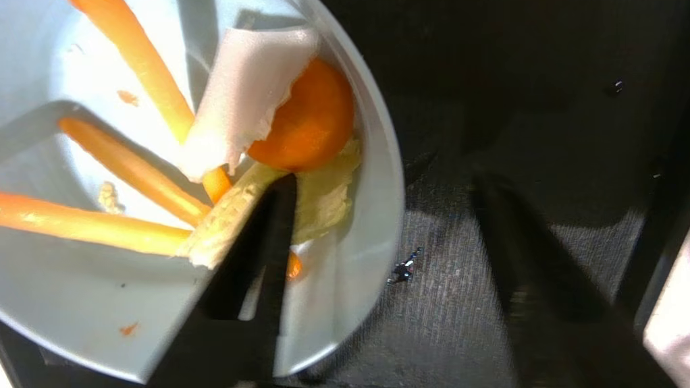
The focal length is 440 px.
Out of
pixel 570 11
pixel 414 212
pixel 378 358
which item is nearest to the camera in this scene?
pixel 570 11

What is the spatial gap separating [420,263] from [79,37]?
0.12 m

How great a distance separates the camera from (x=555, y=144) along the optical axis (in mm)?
128

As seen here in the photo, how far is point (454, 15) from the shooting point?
118 millimetres

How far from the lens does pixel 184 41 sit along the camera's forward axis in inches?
4.64

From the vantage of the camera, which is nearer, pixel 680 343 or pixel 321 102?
pixel 321 102

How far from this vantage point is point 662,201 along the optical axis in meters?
0.13

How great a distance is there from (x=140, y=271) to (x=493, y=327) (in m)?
0.12

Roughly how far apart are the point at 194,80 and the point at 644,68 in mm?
125

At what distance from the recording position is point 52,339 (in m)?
0.12

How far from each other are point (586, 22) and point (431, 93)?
0.04m

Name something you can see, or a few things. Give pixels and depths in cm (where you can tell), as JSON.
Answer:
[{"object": "tray", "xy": [526, 59], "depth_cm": 11.9}, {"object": "scraps", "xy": [121, 46]}]

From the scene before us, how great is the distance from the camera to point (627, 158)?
0.13m

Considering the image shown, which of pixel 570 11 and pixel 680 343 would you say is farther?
pixel 680 343

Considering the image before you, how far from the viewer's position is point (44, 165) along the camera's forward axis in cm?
12.3

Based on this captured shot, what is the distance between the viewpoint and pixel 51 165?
125 mm

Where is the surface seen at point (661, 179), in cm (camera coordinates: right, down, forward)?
(9.7, -0.4, 12.9)

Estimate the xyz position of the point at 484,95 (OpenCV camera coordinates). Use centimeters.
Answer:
(4.1, -2.9, 12.5)
